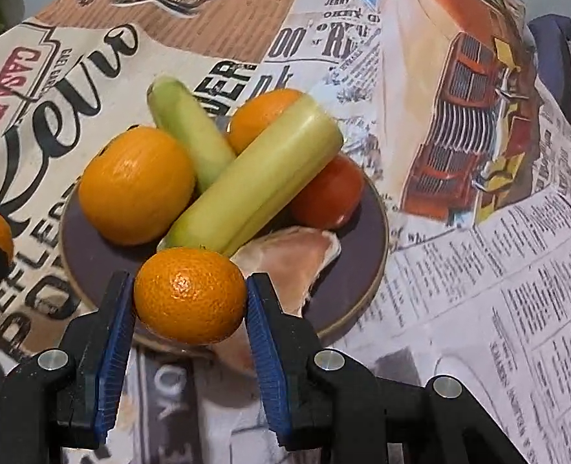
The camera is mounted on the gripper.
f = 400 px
Operator: The nearby fruit plate at (376, 252) is how far from the camera? Round it.
Robot: Its depth is about 22 cm.
Operator: The spot at (304, 239) is how far from the camera? Round it.
Robot: Its depth is about 21 cm.
Operator: The spot at (28, 75) is how far from the camera? Round it.
Robot: Its depth is about 34 cm.
Operator: The spot at (53, 87) is how far from the camera? Round it.
Robot: Its depth is about 30 cm.
Operator: The spot at (279, 286) is how far from the camera? Round it.
Robot: Its depth is about 19 cm.
Operator: The spot at (87, 270) is how far from the camera? Round it.
Robot: Its depth is about 19 cm.
